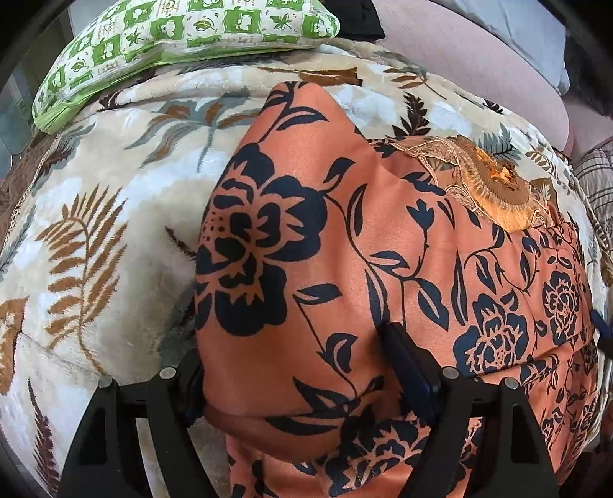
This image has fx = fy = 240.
Input: How far from the beige leaf-print blanket at 115,238 is the spot at 357,217 in inches? Leave out the unit.
Output: 6.3
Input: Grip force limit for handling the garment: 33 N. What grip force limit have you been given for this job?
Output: 33 N
Input: What's the z-distance of the spot at 355,331 from the camera in inches? Leave out the unit.
Output: 3.6
Input: The spot at 502,235 is how far from the camera in inches? Leave out the unit.
Output: 5.6
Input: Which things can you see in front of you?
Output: Orange floral garment, leaf-print blanket, green-and-white bedding, black gripper fingers.
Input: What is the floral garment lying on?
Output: It is lying on a beige blanket printed with leaves.
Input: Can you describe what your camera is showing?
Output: Two black grippers are at an orange garment with dark flowers, spread over a leaf-patterned blanket with green-and-white bedding behind it.
Input: Which is at less depth: the beige leaf-print blanket at 115,238 or the spot at 189,378?
Output: spot at 189,378
